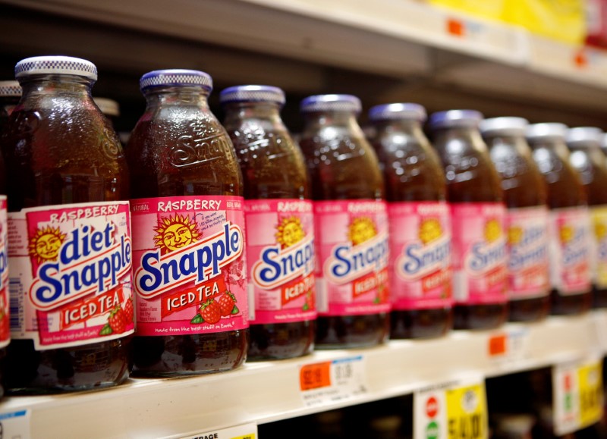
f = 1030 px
- Before I do anything, I need to know how wide the pink bottle label at (x=70, y=273) is.
- approx. 75 millimetres
- How wide is the glass bottle at (x=186, y=233) where the fingers would close on it?
- approx. 63 millimetres
- Okay, and how long is the glass bottle at (x=186, y=233)?
- approx. 176 millimetres
- distance the bottle cap at (x=55, y=67) and the shelf price tag at (x=332, y=380)
- approx. 255 millimetres
- Actual length of the bottle cap at (x=55, y=67), please.
- approx. 45 millimetres
- what is distance of the pink bottle label at (x=70, y=273) to the camera
- approx. 550 millimetres
